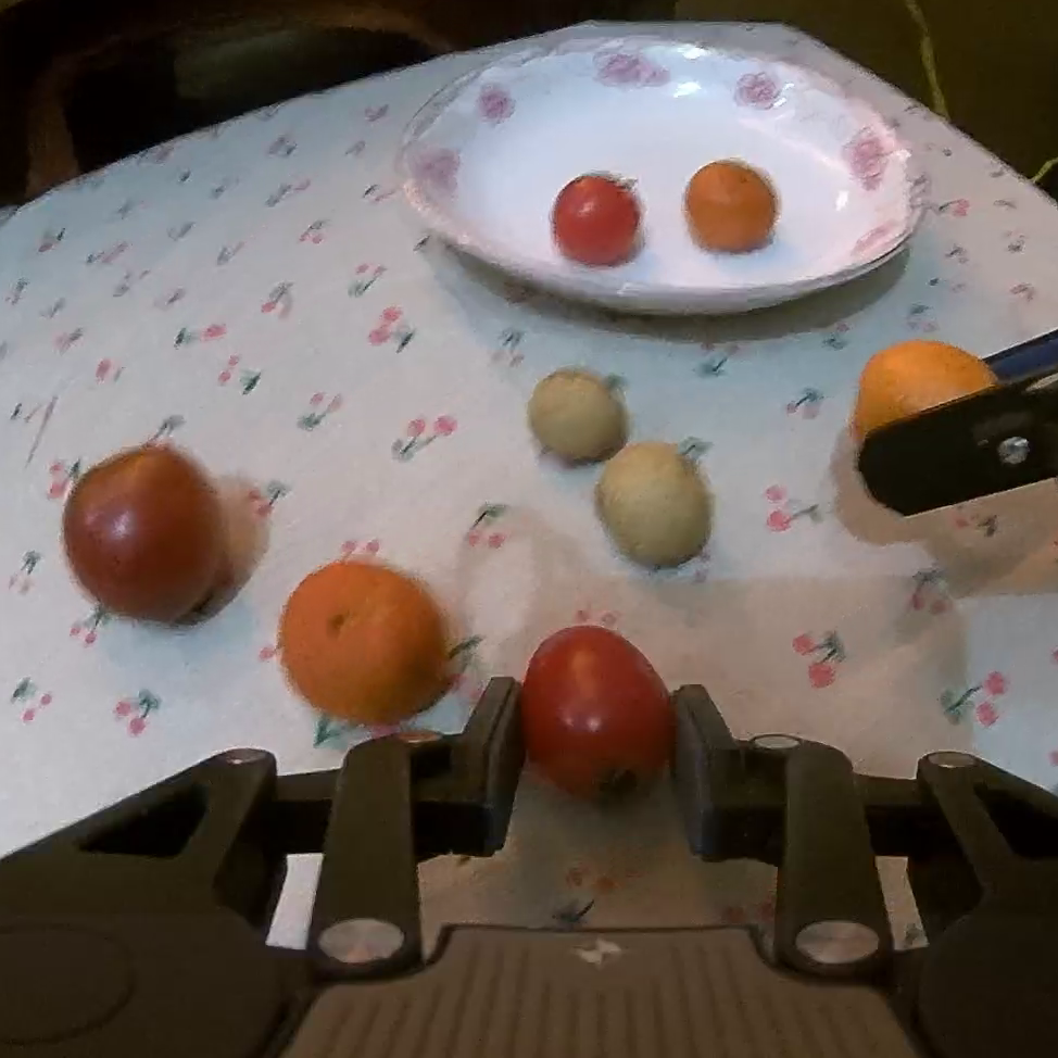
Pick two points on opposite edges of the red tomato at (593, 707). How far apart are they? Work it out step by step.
True span ≈ 3.1 cm
Edge pixels: (570, 626), (617, 791)
Apparent span = √((617 - 570)² + (791 - 626)²) = 172 px
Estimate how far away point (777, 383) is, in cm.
22.8
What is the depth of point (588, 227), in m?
0.235
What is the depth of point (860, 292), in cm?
25.3
